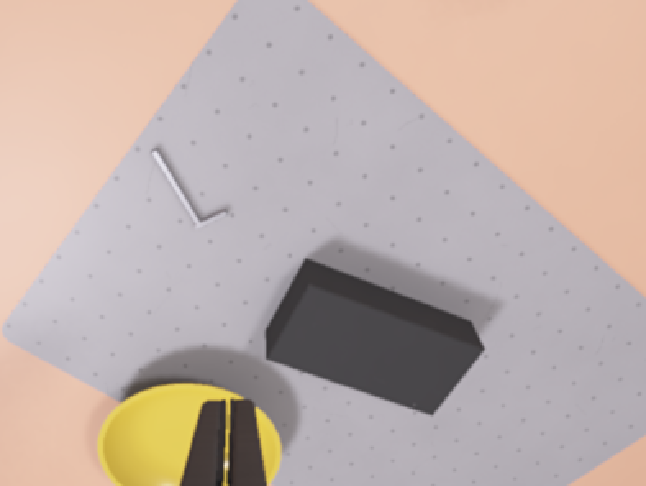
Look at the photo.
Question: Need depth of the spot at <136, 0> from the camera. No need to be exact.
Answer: That's 10 inches.

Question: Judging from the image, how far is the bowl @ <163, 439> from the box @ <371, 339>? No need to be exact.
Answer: Looks like 6 inches.

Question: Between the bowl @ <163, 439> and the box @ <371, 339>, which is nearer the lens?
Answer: It's the box.

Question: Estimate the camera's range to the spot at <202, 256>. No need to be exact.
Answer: Somewhere near 12 inches.

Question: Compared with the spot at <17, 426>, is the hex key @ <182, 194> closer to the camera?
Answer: Yes

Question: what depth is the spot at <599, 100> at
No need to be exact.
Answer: Roughly 11 inches.

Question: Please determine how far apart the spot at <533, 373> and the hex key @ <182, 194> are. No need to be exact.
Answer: Looks like 8 inches.

